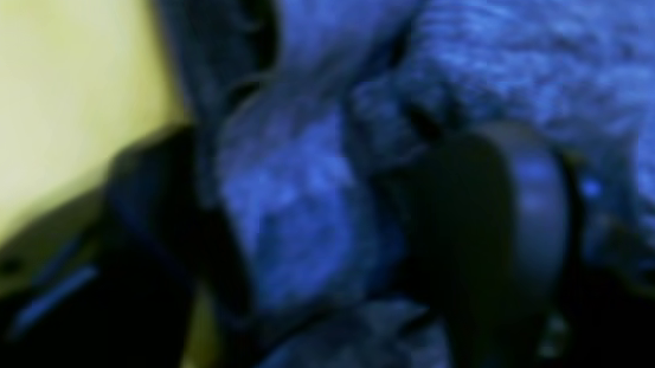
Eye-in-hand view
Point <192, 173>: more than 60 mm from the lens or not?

yes

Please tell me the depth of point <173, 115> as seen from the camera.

Point <173, 115> sits about 123 mm away.

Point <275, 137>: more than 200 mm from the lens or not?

no

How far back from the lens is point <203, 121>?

118 mm from the camera.

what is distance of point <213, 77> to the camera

Looks like 120 mm.

